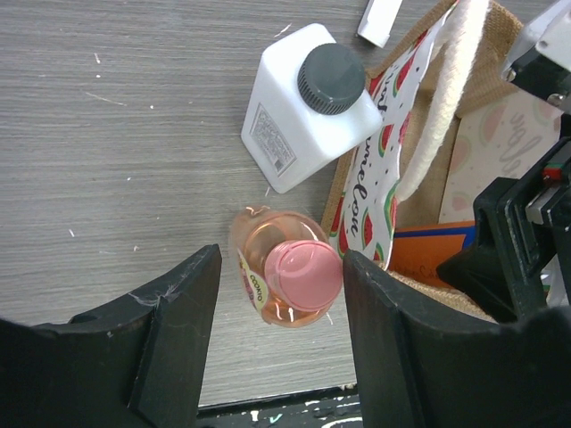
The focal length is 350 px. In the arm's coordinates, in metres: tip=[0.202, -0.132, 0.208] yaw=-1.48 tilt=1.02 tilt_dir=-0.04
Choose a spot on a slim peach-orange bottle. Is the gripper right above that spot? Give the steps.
Slim peach-orange bottle: pixel (290, 267)
Where the gripper would land: (280, 255)
Offset right in the image ~ 0.004 m
Offset up in the image ~ -0.005 m
Image right, in the arm's axes = (cos(yaw), sin(yaw)) = (cos(-1.48), sin(-1.48)) = (0.091, -0.996)
Image up, in the arm's axes = (-sin(yaw), cos(yaw)) = (0.996, 0.091)
Move = offset right * image right + offset up * image up = 0.004 * (0.091, -0.996) + (-0.005) * (0.996, 0.091) = (-0.005, -0.004) m
Target = tip + move = (0.202, -0.132) + (-0.005, -0.004) = (0.197, -0.136) m
Distance to move = sqrt((-0.005)**2 + (-0.004)**2) = 0.006 m
Lined up (within 0.02 m)? 0.006 < 0.02, so yes
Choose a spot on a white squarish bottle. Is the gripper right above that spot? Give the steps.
White squarish bottle: pixel (312, 111)
Where the gripper would land: (280, 255)
Offset right in the image ~ 0.023 m
Offset up in the image ~ 0.079 m
Image right, in the arm's axes = (cos(yaw), sin(yaw)) = (cos(-1.48), sin(-1.48)) = (0.091, -0.996)
Image up, in the arm's axes = (-sin(yaw), cos(yaw)) = (0.996, 0.091)
Move = offset right * image right + offset up * image up = 0.023 * (0.091, -0.996) + 0.079 * (0.996, 0.091) = (0.081, -0.016) m
Target = tip + move = (0.202, -0.132) + (0.081, -0.016) = (0.283, -0.148) m
Distance to move = sqrt(0.081**2 + (-0.016)**2) = 0.083 m
Lined up (within 0.02 m)? 0.083 >= 0.02, so no
